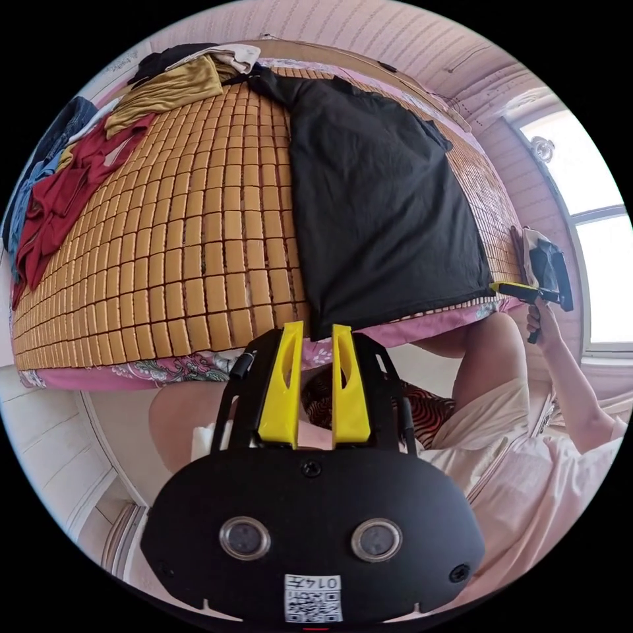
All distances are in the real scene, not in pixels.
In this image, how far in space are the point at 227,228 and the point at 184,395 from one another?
0.686 ft

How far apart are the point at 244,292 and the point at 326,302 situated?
0.312 feet

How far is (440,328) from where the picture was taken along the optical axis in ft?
1.047

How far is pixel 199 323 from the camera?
0.180 meters

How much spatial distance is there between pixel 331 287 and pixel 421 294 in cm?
15.8

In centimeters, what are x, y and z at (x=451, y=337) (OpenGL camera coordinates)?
(39.0, -4.0, -46.7)

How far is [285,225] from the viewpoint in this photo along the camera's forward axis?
214 mm

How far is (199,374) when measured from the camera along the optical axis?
194 millimetres

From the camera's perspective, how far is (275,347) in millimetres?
97

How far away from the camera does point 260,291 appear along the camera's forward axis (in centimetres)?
20.2

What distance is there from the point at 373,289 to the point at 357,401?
0.199 metres

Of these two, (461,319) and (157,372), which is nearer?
(157,372)

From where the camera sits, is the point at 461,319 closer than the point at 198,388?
No

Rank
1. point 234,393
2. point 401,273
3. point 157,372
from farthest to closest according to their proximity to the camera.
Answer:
point 401,273
point 157,372
point 234,393

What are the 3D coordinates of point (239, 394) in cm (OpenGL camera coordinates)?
(-3.4, -3.0, -7.2)

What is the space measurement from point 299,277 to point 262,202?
0.376 ft

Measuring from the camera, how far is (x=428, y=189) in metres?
0.293

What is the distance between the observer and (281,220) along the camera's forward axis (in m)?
0.212

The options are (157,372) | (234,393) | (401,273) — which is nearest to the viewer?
(234,393)

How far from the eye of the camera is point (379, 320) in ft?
0.819

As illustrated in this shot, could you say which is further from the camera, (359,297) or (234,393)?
(359,297)

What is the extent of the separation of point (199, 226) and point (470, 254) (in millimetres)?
517

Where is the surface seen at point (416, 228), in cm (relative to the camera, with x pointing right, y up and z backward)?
(17.0, 16.7, -27.4)
